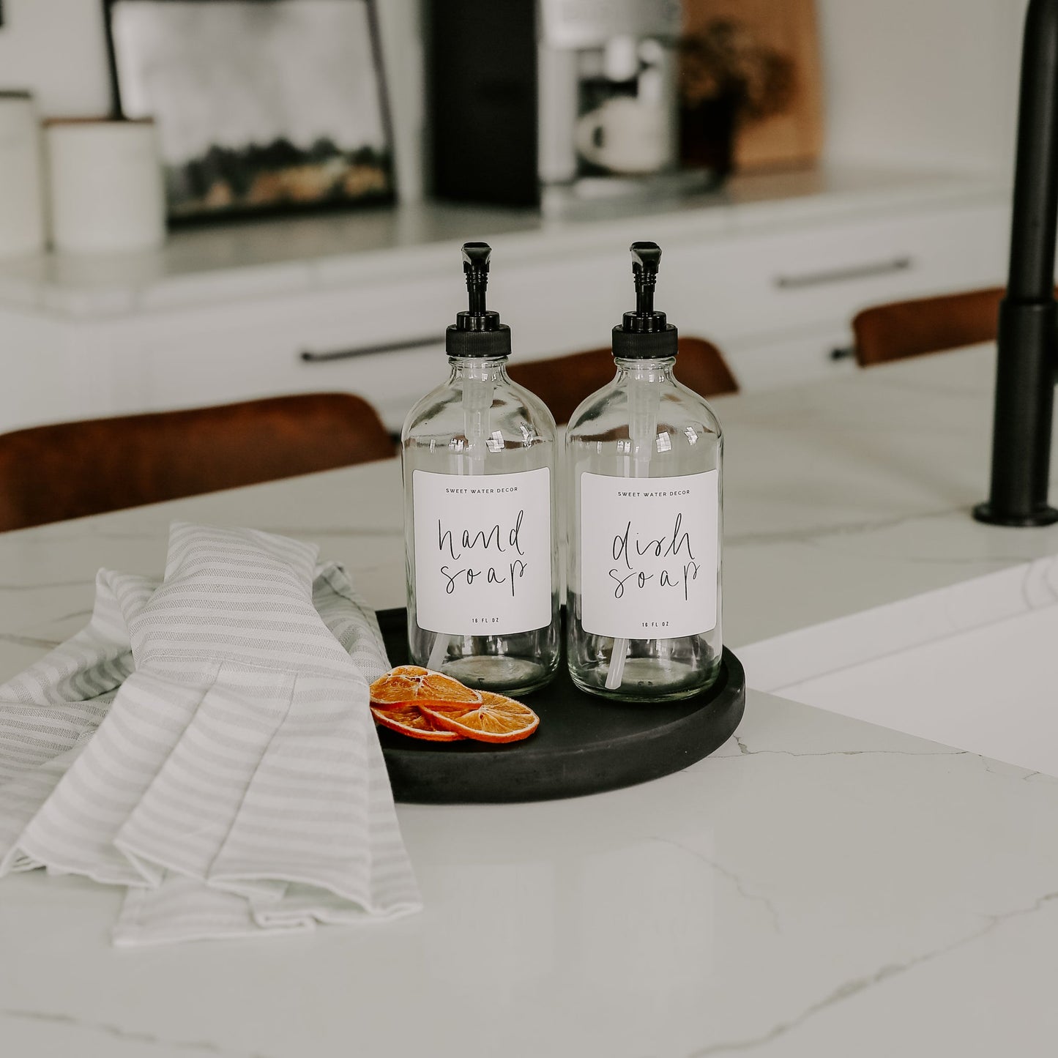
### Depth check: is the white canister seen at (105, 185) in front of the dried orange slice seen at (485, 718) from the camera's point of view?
No.

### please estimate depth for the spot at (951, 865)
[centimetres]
About 95.6 cm.

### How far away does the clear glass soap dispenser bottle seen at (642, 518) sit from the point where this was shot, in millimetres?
About 1027 mm.

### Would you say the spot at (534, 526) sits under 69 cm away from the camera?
No.

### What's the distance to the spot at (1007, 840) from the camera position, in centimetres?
About 97.5 cm.

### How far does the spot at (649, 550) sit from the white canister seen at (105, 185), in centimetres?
About 171.0 cm.

